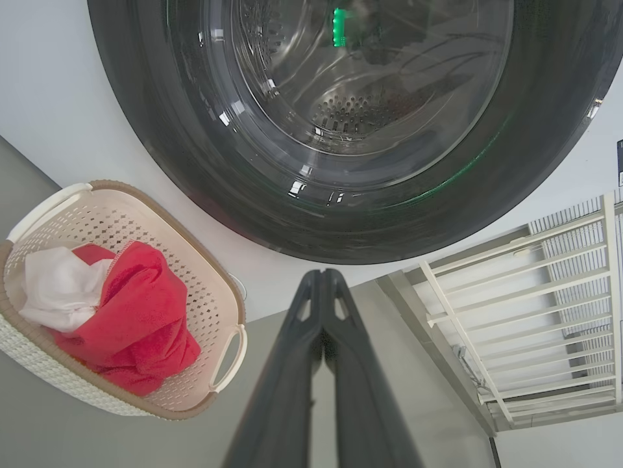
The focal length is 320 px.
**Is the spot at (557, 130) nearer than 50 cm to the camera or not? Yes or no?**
Yes

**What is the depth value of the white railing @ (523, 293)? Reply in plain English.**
The white railing @ (523, 293) is at a depth of 158.8 cm.

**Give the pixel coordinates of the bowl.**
I can't answer that: there isn't a bowl in the photo.

